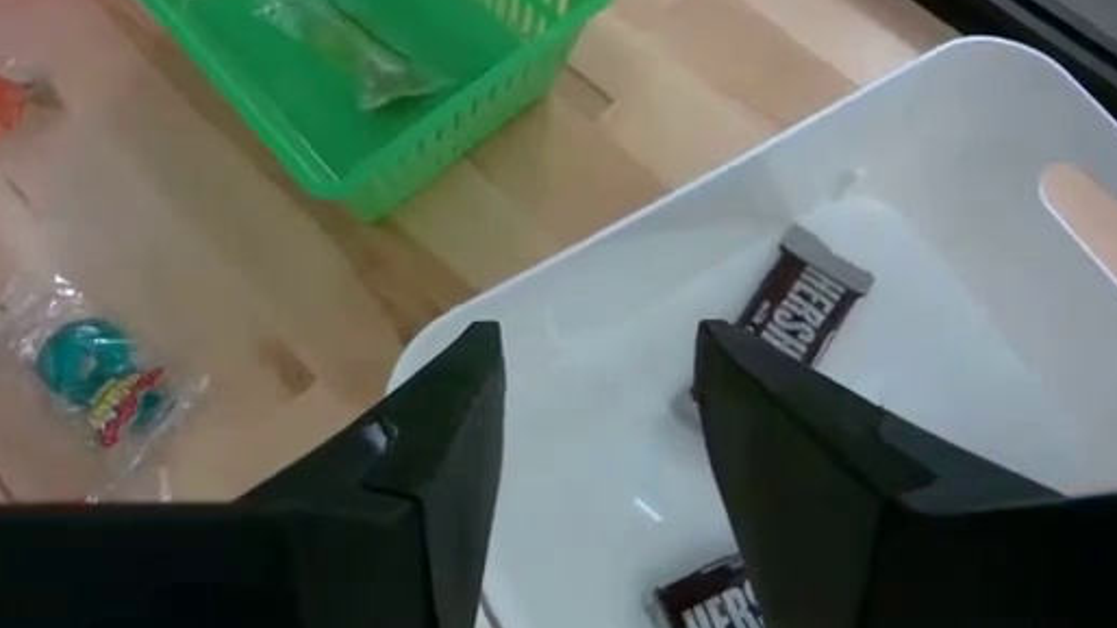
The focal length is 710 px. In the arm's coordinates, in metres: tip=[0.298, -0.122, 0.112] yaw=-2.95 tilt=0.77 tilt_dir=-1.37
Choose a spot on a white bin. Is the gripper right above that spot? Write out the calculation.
White bin: pixel (1000, 344)
Spot straight below the gripper: (588, 453)
Gap right in the picture ≈ 0.136 m
Gap up in the picture ≈ 0.035 m
Picture right, in the arm's axes = (cos(yaw), sin(yaw)) = (cos(-2.95), sin(-2.95)) = (-0.982, -0.190)
Picture up, in the arm's axes = (-sin(yaw), cos(yaw)) = (0.190, -0.982)
Move = gap right × picture right + gap up × picture up = 0.136 × (-0.982, -0.190) + 0.035 × (0.190, -0.982) = (-0.127, -0.060) m
Goal = tip + move = (0.298, -0.122) + (-0.127, -0.060) = (0.171, -0.182) m
Length of the move = √((-0.127)² + (-0.060)²) = 0.140 m
Lined up (within 0.02 m)? 0.140 ≥ 0.02, so no
